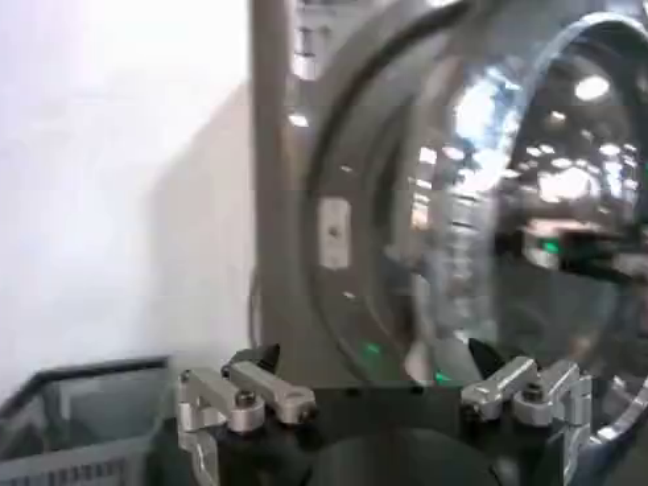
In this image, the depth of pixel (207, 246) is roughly 1.172 metres.
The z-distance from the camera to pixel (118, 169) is 1.109 metres.
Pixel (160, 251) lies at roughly 1.151 metres from the camera.
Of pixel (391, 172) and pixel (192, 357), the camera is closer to pixel (391, 172).
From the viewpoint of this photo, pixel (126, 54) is 1.084 metres away.
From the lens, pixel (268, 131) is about 0.530 metres away.
